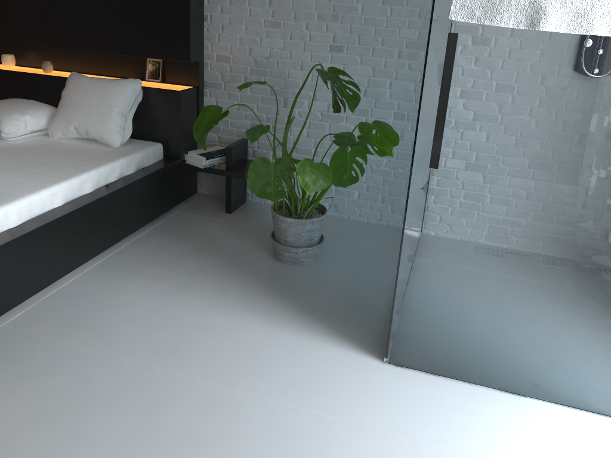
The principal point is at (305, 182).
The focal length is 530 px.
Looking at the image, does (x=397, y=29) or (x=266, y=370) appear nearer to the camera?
(x=266, y=370)

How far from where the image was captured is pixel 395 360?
6.78 feet

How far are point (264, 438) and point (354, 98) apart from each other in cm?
150

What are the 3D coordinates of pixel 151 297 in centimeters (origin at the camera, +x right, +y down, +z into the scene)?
(-71, 53, 243)

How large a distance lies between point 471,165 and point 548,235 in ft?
1.13

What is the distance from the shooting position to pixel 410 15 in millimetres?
3006

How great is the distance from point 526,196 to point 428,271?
0.43 metres

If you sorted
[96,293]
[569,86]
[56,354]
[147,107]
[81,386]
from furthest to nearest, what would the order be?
[147,107] → [96,293] → [56,354] → [81,386] → [569,86]

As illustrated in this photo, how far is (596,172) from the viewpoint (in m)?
1.65

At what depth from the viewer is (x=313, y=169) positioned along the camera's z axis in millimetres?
2198

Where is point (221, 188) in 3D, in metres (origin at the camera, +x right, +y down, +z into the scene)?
(-0.59, 0.04, 3.71)

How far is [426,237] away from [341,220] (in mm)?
1578

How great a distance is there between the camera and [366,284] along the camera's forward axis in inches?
105

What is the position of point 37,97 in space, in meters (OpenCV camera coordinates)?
(-1.83, -0.58, 3.59)

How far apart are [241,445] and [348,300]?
0.99 metres

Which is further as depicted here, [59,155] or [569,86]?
[59,155]

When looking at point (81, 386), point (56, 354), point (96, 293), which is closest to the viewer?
point (81, 386)

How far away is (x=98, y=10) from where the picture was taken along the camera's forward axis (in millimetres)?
3381

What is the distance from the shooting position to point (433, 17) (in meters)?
1.66

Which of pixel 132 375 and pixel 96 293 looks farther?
pixel 96 293

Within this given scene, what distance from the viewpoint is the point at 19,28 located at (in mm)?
3604

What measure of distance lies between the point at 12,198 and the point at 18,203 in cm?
4

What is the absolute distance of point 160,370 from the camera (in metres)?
1.97
